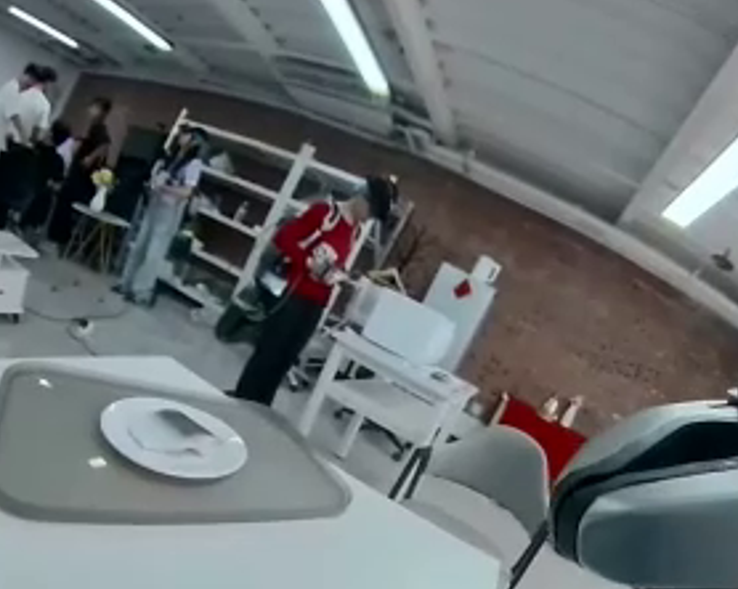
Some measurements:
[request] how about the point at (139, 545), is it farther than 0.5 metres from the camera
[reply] no
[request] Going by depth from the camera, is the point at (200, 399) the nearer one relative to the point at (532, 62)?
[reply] yes
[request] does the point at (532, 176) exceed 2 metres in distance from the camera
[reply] yes
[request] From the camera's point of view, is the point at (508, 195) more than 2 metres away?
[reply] yes
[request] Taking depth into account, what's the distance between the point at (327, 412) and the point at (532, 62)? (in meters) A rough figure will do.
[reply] ~2.9 metres
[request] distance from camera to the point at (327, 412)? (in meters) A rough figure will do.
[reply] ~2.7 metres
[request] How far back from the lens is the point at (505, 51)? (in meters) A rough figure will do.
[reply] ~2.8 metres
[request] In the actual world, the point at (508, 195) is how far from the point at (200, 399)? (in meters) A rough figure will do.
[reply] ~3.8 metres
